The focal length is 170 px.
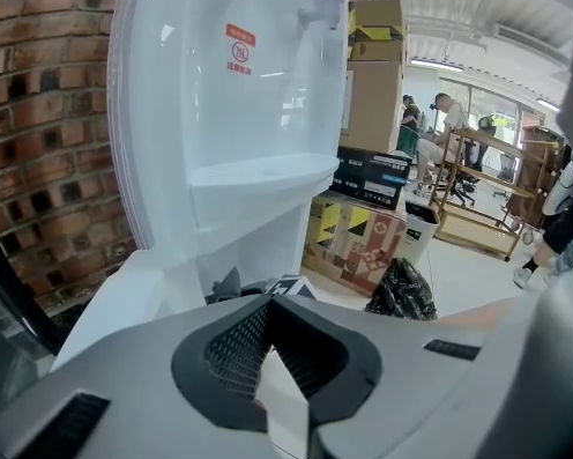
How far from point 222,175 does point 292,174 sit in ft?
0.189

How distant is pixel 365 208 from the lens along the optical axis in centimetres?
47.1

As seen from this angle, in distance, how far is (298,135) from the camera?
221mm

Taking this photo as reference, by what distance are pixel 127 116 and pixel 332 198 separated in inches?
20.19

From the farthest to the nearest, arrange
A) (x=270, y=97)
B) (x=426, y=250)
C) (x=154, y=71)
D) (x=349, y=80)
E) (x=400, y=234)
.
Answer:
(x=426, y=250) > (x=400, y=234) > (x=349, y=80) > (x=270, y=97) > (x=154, y=71)

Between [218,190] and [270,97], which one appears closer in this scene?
[218,190]

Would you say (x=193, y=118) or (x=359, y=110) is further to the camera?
(x=359, y=110)

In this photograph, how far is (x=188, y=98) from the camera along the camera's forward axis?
0.290ft

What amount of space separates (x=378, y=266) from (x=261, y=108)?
1.786 ft

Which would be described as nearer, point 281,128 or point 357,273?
point 281,128

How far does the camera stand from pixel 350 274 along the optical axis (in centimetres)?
59.0

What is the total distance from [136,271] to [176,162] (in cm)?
8.3

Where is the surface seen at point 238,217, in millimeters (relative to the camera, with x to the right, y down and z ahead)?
(-37, -8, 130)

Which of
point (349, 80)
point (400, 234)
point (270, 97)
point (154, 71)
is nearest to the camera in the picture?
point (154, 71)

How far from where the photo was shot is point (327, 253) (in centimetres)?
60.3

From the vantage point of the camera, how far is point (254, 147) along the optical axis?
0.163 metres

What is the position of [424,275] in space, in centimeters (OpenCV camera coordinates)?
(61.4, 22.4, 67.9)

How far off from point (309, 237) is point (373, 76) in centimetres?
51.0

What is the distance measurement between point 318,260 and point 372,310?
25.1cm

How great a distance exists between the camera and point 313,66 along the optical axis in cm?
18.4

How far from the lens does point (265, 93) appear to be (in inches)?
5.60

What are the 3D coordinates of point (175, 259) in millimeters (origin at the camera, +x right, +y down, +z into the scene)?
(-76, 23, 107)

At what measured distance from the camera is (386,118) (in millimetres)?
327
